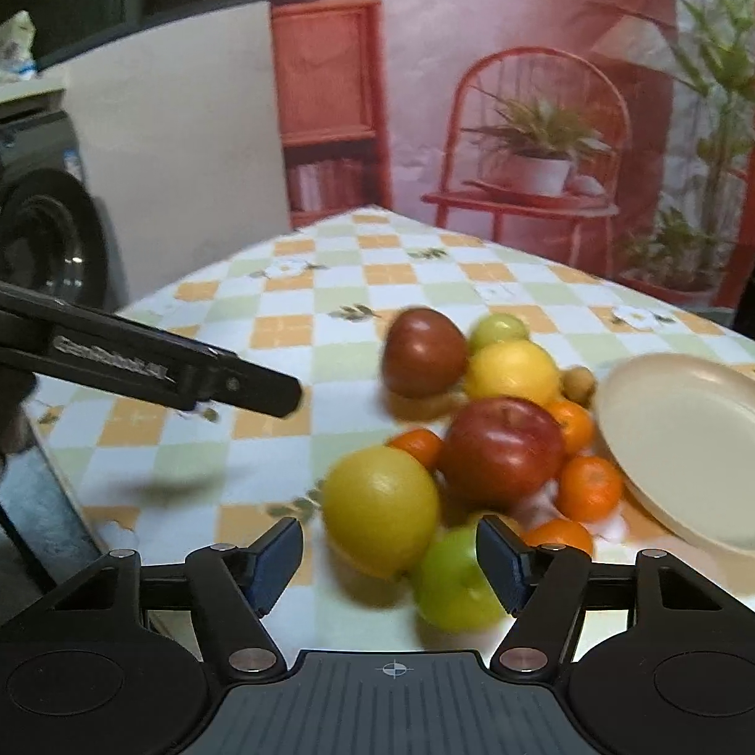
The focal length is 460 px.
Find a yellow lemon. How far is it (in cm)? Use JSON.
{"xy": [381, 509], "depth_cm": 19.8}
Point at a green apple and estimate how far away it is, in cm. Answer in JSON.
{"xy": [457, 581], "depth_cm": 17.8}
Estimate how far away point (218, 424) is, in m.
0.31
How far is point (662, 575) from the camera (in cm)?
7.7
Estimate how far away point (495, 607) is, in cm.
17.6
